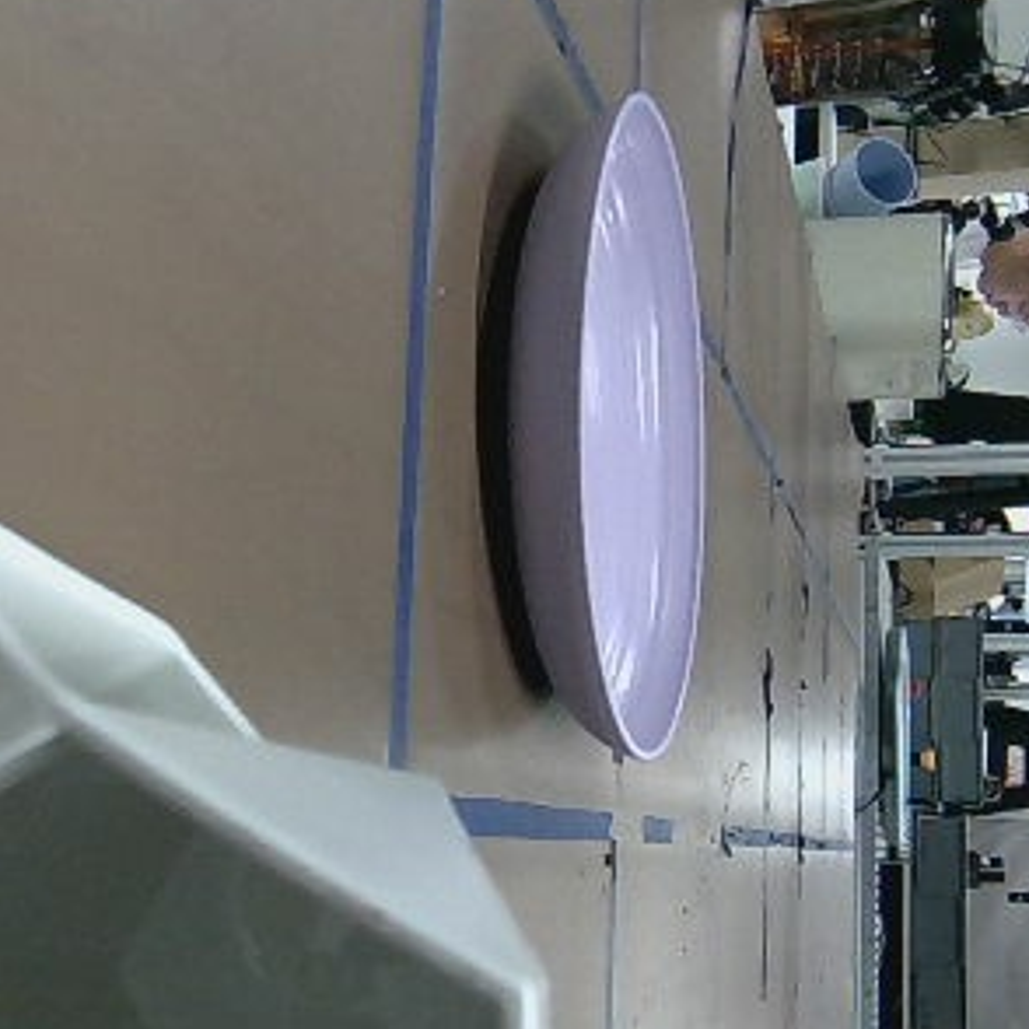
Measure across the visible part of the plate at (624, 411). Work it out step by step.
Physical size ~ 17.0 cm
Opposite edges: (605, 117), (605, 743)
Apparent size = 743 - 117 = 626 px
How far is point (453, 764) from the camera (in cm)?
39.2
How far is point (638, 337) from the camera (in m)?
0.558
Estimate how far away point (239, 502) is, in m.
0.276
